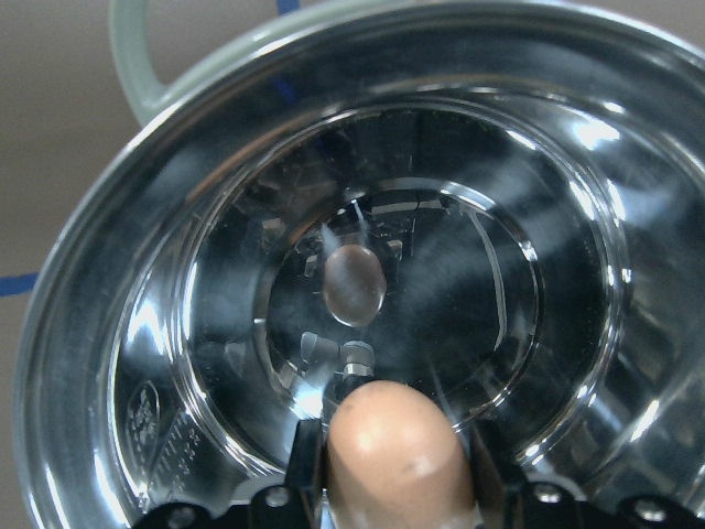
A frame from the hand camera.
Relative to the camera, the egg at (398, 473) sits at a depth of 5.3 inches.
